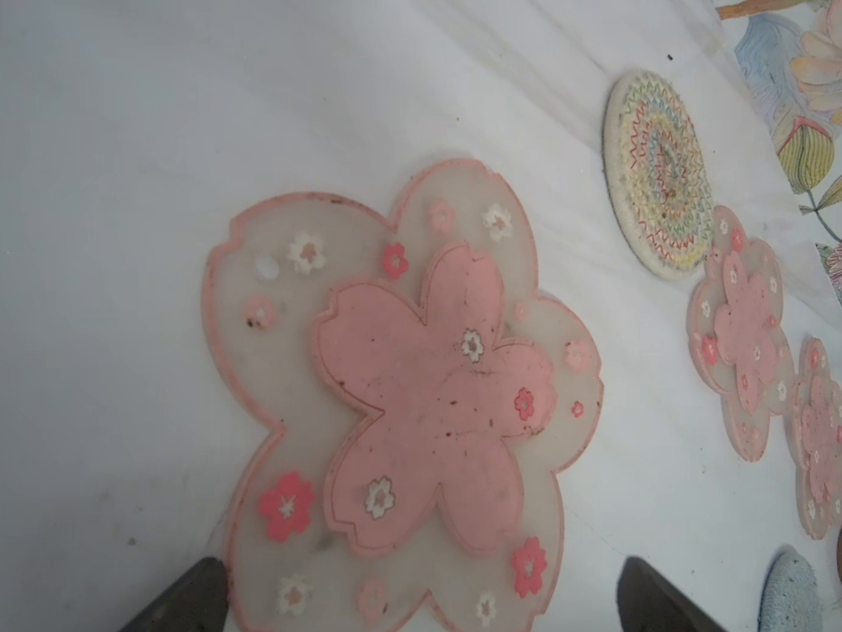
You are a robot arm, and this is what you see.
How far is the lone pink flower coaster at (399,402) displaced sideways from the gripper fingers, in cm? Digits only. Count left as positive. Answer: 0.6
How far forward of the tool tip is the lone pink flower coaster at (399,402), along the tool axis, in cm? Digits only. Answer: 4.7
Which direction along the image's vertical axis must the gripper shift to point at the lone pink flower coaster at (399,402)? Answer: up
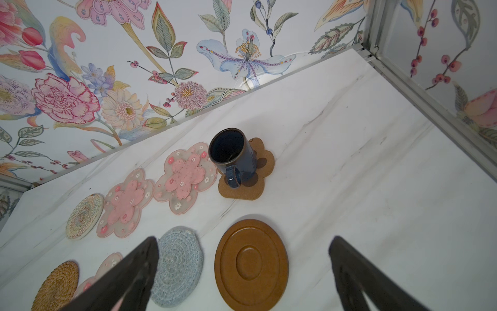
How far is the wooden disc coaster at (251,264) displaced sideways from the gripper fingers, in cm? Digits only. Count left as positive. Answer: -1.6
How far forward of the tool tip is the wooden disc coaster at (251,264), along the tool axis, in cm? Digits only. Answer: 8.9
Which direction along the image's vertical axis must the gripper shift to point at the wooden disc coaster at (251,264)? Answer: down
